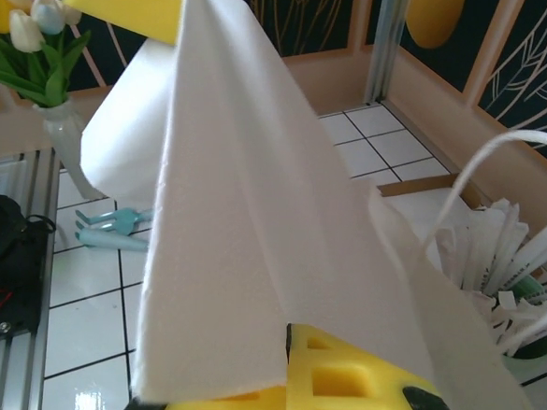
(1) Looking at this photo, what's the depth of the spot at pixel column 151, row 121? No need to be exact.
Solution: ~132 mm
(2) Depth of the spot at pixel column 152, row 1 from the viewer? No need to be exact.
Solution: ~108 mm
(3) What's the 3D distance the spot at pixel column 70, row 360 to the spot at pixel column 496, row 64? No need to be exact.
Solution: ~757 mm
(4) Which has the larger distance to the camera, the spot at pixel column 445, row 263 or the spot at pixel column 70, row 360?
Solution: The spot at pixel column 70, row 360
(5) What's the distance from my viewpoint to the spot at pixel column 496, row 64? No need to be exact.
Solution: ~591 mm
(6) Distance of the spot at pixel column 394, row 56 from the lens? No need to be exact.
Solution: ~834 mm
